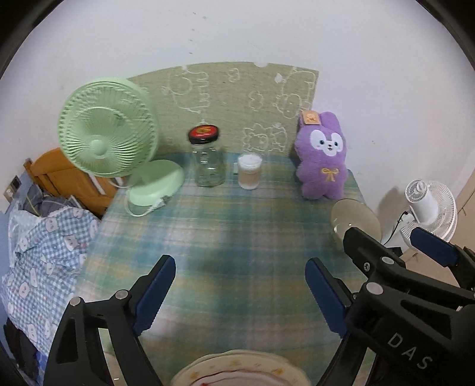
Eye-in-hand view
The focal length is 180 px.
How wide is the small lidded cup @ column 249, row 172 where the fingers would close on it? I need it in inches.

about 2.1 in

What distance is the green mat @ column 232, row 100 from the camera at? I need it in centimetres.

about 40.3 cm

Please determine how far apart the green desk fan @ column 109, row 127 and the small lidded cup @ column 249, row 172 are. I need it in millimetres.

about 301 mm

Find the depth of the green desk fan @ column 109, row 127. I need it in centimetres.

about 21.7 cm

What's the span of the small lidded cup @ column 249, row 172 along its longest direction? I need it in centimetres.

about 8.8 cm

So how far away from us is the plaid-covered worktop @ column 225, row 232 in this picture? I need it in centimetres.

about 37.0 cm

